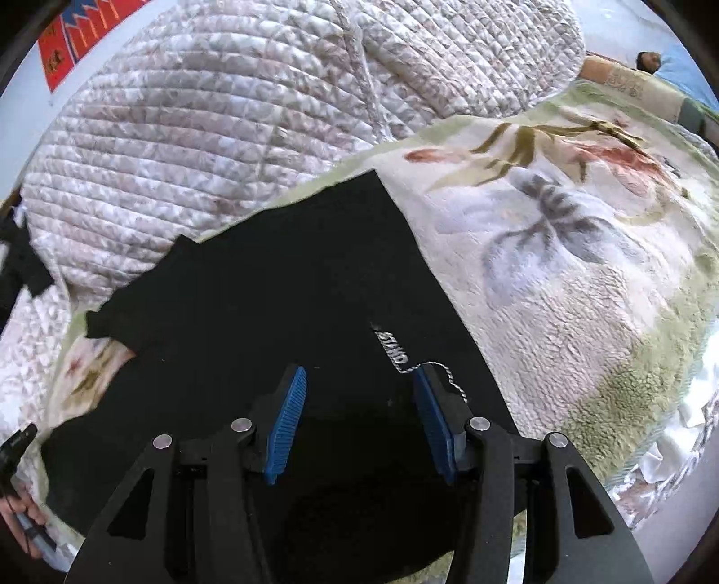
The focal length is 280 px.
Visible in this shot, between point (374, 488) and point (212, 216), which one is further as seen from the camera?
point (212, 216)

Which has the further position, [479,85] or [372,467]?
[479,85]

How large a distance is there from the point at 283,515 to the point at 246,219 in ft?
1.113

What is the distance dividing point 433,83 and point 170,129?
461 millimetres

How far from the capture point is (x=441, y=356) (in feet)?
0.476

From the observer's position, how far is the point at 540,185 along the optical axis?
0.213 m

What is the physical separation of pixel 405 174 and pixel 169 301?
325 mm

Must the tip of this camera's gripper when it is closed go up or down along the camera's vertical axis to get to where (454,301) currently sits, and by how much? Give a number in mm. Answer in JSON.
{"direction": "up", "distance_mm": 37}

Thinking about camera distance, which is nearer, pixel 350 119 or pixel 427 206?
pixel 427 206

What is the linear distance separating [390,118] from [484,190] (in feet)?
0.909

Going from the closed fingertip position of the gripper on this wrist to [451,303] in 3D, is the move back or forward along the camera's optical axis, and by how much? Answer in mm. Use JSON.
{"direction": "forward", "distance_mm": 53}

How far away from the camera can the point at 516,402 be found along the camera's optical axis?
5.01 inches

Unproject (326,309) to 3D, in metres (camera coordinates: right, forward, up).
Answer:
(-0.022, 0.196, -0.006)

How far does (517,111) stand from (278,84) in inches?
19.55

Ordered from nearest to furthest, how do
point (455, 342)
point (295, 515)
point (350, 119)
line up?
point (295, 515)
point (455, 342)
point (350, 119)

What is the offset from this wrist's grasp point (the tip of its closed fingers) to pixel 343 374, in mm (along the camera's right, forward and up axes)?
(-9, 21, -4)

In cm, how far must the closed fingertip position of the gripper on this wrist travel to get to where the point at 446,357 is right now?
5.0

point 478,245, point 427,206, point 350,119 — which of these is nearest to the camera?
point 478,245

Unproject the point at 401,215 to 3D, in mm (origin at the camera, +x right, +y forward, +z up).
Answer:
(42, 257, 83)

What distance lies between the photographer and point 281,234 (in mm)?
287

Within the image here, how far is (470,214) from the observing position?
0.223m

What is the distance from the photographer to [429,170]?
290 mm

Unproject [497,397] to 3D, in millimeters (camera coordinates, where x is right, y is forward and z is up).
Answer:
(74, 127, -51)

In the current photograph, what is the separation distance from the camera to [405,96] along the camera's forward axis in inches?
15.02

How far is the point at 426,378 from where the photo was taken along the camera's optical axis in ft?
0.335

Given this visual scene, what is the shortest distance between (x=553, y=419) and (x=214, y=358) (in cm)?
24.1

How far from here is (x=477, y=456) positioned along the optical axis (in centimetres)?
6.4
